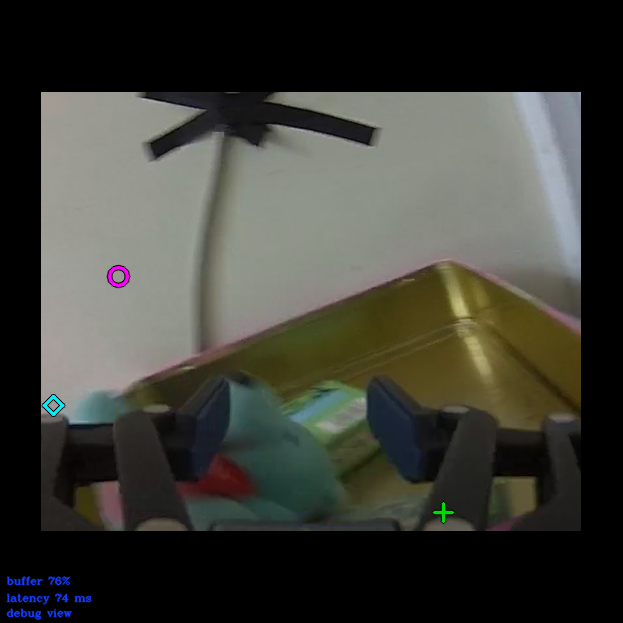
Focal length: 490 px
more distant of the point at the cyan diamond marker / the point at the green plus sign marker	the point at the cyan diamond marker
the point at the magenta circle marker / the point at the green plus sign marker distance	40 centimeters
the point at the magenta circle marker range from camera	41 centimeters
